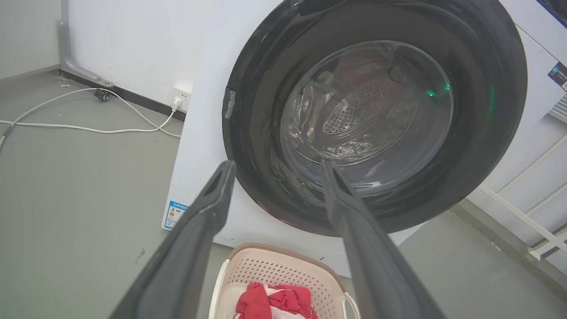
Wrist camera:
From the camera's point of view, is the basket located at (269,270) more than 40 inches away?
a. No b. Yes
a
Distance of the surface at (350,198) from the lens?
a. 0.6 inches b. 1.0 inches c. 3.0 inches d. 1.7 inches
c
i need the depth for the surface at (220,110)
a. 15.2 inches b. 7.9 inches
a
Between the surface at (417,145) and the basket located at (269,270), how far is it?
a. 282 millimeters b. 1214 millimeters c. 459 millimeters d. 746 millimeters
c
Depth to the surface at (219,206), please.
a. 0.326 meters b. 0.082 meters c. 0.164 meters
b
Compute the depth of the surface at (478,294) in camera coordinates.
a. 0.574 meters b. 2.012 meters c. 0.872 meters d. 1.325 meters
c
